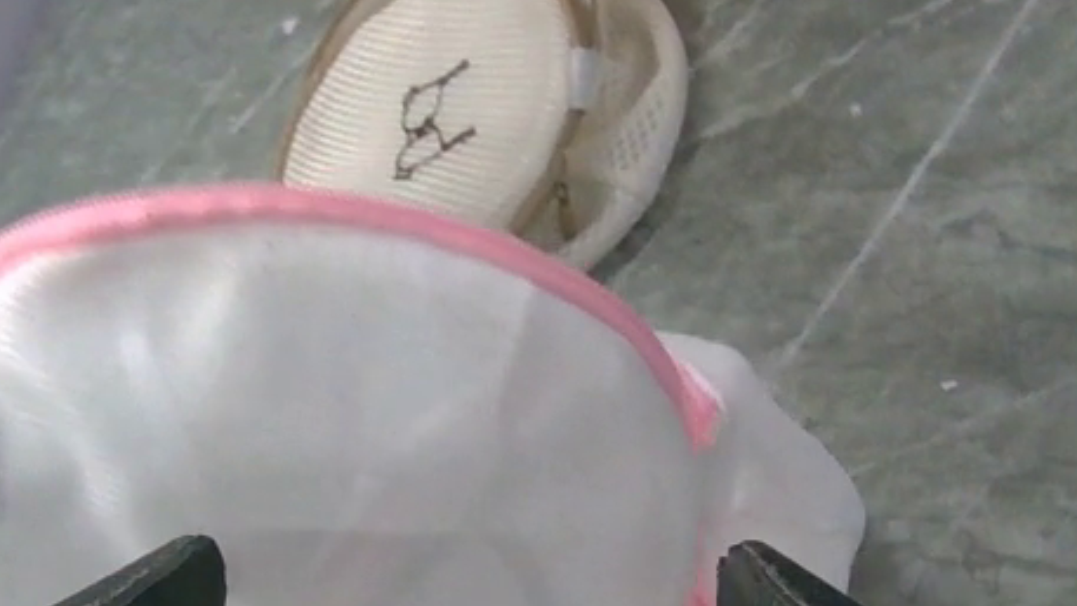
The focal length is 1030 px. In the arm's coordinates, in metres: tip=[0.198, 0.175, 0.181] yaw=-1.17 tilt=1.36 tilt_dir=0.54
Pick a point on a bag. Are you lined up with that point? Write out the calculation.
Bag: at (316, 460)
Where the gripper would land if it went straight down: (517, 580)
Offset right in the picture: about -0.011 m
Offset up in the picture: about 0.011 m
Picture right, in the arm's axes = (cos(yaw), sin(yaw)) = (cos(-1.17), sin(-1.17)) = (0.390, -0.921)
Picture up, in the arm's axes = (-sin(yaw), cos(yaw)) = (0.921, 0.390)
Move = offset right * picture right + offset up * picture up = -0.011 * (0.390, -0.921) + 0.011 * (0.921, 0.390) = (0.006, 0.014) m
Target = tip + move = (0.198, 0.175) + (0.006, 0.014) = (0.204, 0.189) m
Length of the move = sqrt(0.006^2 + 0.014^2) = 0.015 m
Lined up (within 0.02 m)? 0.015 < 0.02, so yes
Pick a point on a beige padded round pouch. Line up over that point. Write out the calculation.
Beige padded round pouch: at (481, 83)
Where the gripper would land if it went straight down: (517, 580)
Offset right in the picture: about -0.097 m
Offset up in the picture: about 0.251 m
Picture right, in the arm's axes = (cos(yaw), sin(yaw)) = (cos(-1.17), sin(-1.17)) = (0.390, -0.921)
Picture up, in the arm's axes = (-sin(yaw), cos(yaw)) = (0.921, 0.390)
Move = offset right * picture right + offset up * picture up = -0.097 * (0.390, -0.921) + 0.251 * (0.921, 0.390) = (0.193, 0.187) m
Target = tip + move = (0.198, 0.175) + (0.193, 0.187) = (0.391, 0.362) m
Length of the move = sqrt(0.193^2 + 0.187^2) = 0.269 m
Lined up already (within 0.02 m)? 0.269 >= 0.02, so no
